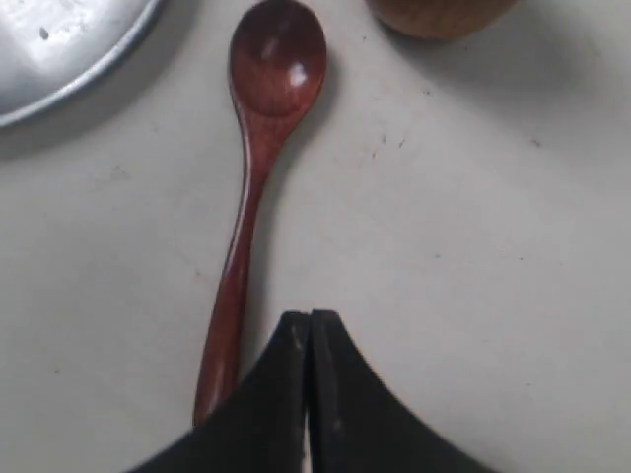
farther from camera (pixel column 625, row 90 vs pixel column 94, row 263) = Pixel column 625, row 90
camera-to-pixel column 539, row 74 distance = 231 mm
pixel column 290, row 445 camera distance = 65 mm
